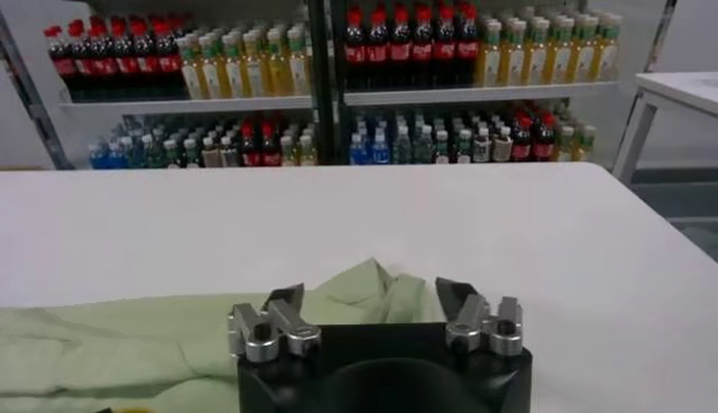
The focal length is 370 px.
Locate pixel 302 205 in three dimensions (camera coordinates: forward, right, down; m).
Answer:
(0.489, -0.080, -0.007)

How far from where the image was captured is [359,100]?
1.209m

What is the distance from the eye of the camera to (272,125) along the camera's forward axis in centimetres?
135.0

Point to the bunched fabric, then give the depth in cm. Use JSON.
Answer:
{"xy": [381, 295], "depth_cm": 34.2}

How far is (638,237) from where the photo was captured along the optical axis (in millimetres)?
405

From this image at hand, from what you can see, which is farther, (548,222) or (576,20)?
(576,20)

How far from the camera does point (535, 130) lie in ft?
4.174

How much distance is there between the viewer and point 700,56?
166.4 centimetres

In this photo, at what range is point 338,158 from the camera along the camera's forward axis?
127.8 cm

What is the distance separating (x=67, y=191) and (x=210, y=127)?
0.984m

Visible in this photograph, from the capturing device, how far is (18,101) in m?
1.920

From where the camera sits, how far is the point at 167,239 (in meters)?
0.436

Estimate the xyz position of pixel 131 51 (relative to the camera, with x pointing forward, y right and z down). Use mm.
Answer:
(1194, -750, -518)

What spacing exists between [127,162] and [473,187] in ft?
4.402

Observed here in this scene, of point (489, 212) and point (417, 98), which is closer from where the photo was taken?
point (489, 212)

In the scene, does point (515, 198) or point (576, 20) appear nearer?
point (515, 198)

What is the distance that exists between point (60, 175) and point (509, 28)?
1.192 metres

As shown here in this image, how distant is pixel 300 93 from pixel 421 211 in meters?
0.903
